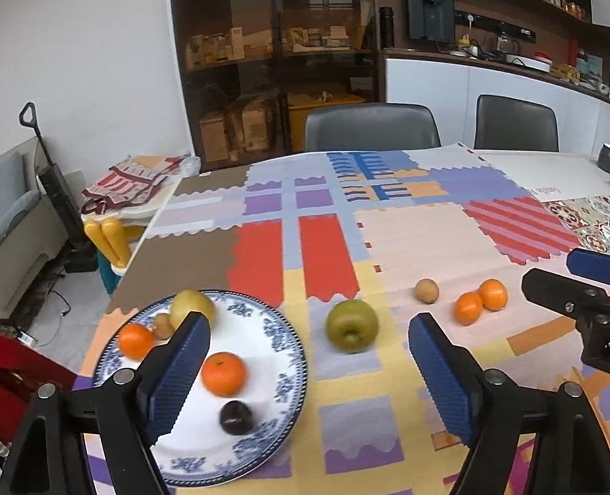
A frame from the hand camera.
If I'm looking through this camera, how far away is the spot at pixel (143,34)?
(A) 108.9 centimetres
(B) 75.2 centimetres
(A)
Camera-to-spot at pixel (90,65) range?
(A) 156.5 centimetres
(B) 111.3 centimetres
(B)
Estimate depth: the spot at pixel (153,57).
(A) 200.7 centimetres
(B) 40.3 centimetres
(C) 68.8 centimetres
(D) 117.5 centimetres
(D)
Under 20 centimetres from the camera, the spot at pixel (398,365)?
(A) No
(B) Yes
(A)
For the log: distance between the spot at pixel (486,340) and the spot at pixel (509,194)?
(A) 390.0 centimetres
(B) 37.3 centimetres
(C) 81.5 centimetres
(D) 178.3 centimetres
(B)
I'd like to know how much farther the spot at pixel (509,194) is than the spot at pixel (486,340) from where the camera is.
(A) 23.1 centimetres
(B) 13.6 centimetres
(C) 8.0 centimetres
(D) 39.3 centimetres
(A)
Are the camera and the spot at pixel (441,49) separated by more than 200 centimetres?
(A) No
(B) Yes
(A)
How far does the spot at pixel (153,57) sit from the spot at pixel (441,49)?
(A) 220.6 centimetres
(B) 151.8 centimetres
(B)
